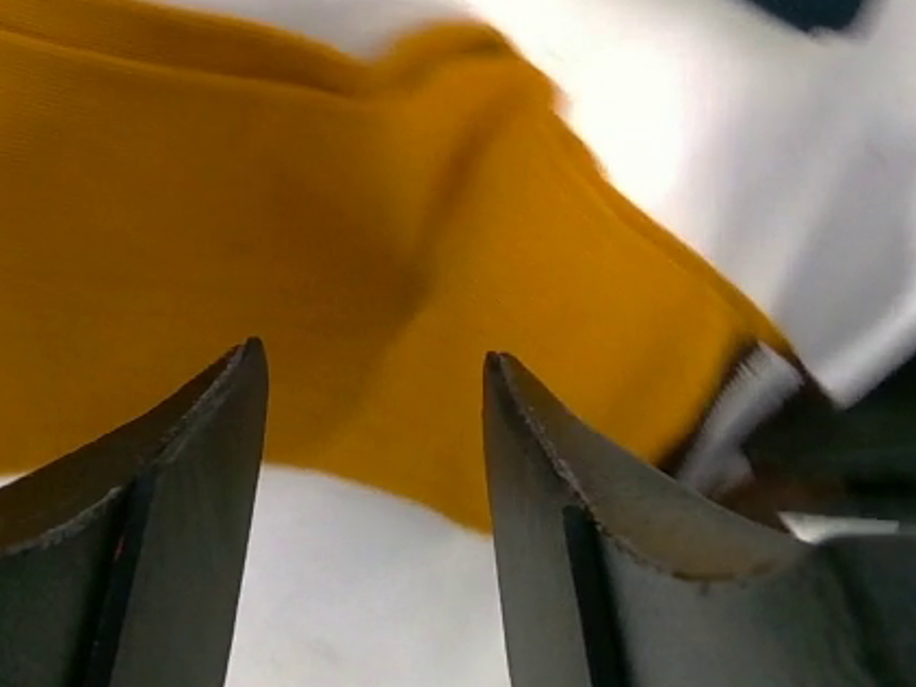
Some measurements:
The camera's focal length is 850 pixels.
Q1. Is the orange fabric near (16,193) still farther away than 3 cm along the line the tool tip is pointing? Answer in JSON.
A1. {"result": false}

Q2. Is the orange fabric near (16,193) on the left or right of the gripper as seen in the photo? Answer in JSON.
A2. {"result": "left"}

